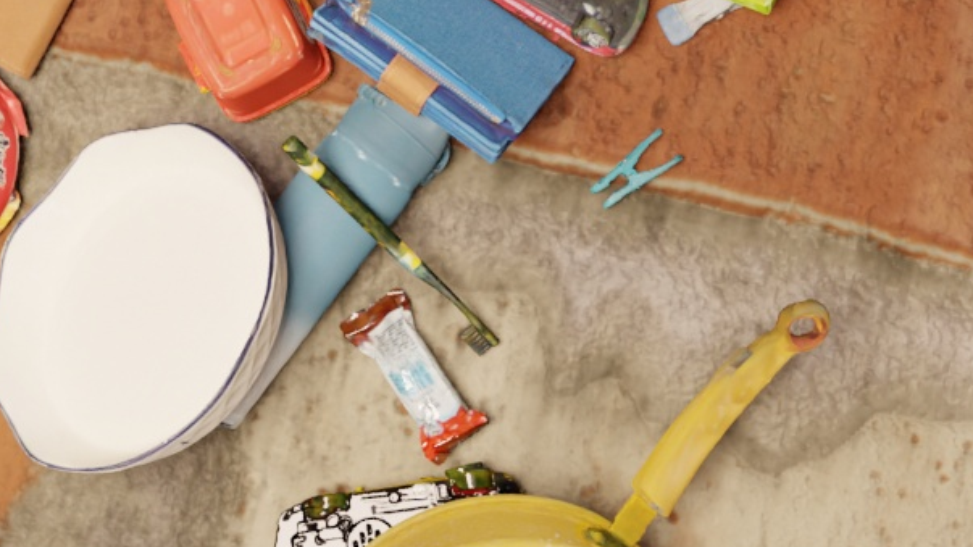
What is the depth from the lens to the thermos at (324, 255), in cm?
86.6
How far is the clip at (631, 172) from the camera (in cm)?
87.3
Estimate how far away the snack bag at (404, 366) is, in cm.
87.5
